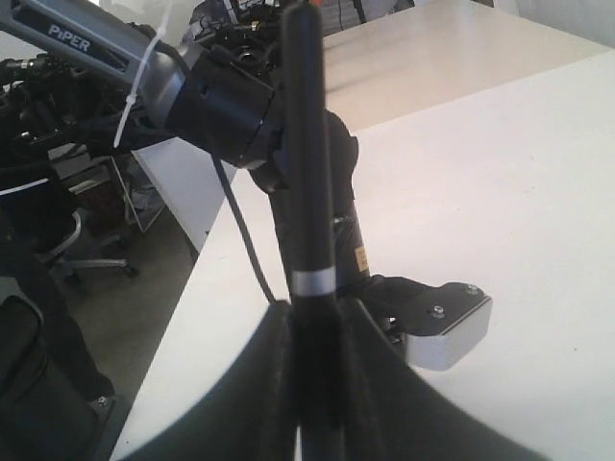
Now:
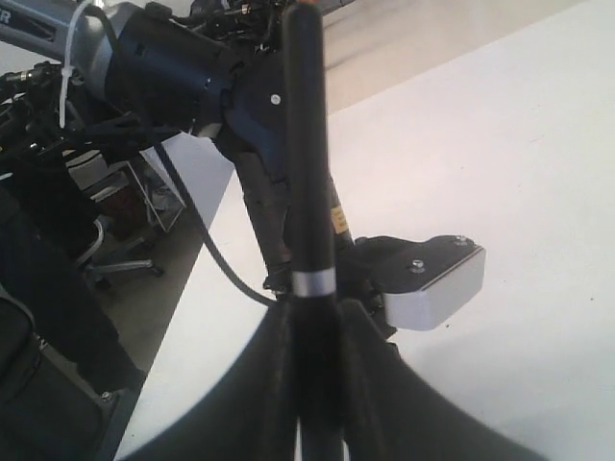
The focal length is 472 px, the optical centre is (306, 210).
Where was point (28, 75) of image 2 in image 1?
[29, 64]
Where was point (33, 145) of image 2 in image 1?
[25, 133]
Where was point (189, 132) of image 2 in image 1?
[232, 163]
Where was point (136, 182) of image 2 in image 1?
[118, 179]
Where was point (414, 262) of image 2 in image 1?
[435, 308]
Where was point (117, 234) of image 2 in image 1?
[93, 230]
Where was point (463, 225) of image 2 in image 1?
[459, 265]
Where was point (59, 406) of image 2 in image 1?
[60, 407]
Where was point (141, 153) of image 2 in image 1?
[133, 152]
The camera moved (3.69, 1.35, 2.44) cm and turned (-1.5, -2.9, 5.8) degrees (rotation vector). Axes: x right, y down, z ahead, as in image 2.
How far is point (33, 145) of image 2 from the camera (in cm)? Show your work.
Match in image 1: (25, 133)
Lens distortion: small
Without the rotation = (25, 133) rotated by (1.5, 2.9, -5.8) degrees = (49, 150)
Shift in x = 49 - 33 = 16 px
Pixels from centre = 49 - 306 = -257 px
Depth = (focal length * move right - pixels from centre * move ahead) / shift = (472 * 3.69 - (-257) * 2.44) / 16 = (1741.68 - (-627.08)) / 16 = 2368.76 / 16 = 148.0 cm
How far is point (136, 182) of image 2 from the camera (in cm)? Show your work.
Match in image 1: (118, 179)
Lens distortion: small
Without the rotation = (118, 179) rotated by (1.5, 2.9, -5.8) degrees = (142, 185)
Shift in x = 142 - 136 = 6 px, too small to triangulate
Depth by eye: about 329.2 cm
